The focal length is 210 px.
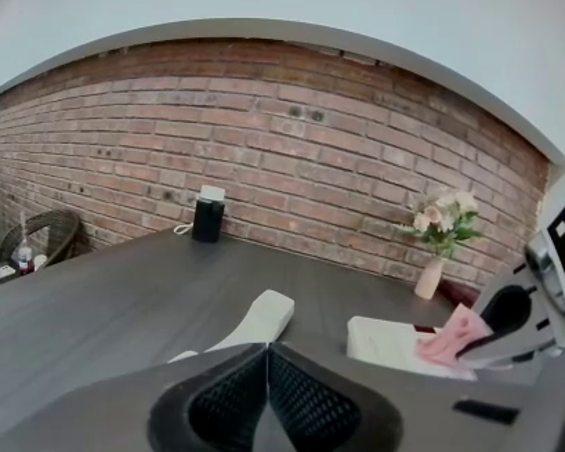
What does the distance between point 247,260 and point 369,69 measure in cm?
71.5

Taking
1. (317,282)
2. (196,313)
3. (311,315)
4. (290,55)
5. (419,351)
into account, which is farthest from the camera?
(290,55)

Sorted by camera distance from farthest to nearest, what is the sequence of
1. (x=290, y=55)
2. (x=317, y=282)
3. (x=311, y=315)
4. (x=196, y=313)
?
(x=290, y=55) > (x=317, y=282) > (x=311, y=315) > (x=196, y=313)

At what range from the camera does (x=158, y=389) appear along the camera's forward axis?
0.05 m

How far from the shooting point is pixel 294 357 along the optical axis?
0.279 ft

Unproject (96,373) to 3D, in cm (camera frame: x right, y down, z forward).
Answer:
(-17.1, 13.6, 12.1)

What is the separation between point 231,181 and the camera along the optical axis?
2.192ft

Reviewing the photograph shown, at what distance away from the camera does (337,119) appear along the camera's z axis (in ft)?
2.02

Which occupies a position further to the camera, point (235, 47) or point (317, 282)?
point (235, 47)

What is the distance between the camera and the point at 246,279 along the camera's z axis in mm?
413

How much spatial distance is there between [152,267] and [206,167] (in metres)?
0.42

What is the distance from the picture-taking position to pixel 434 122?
590 millimetres

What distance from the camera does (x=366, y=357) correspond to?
178 millimetres

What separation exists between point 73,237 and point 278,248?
80.5 cm

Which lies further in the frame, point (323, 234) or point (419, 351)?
point (323, 234)

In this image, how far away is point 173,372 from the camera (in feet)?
0.21

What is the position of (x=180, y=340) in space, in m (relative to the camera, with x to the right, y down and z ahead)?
(-0.119, 0.135, 0.206)

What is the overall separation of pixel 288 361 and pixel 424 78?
893 millimetres

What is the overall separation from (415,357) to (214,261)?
41.1cm

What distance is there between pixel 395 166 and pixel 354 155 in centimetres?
14.1

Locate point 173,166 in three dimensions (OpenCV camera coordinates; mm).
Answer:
(-386, -218, 673)

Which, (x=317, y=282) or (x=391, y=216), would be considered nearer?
(x=317, y=282)

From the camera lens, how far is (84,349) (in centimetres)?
13.9
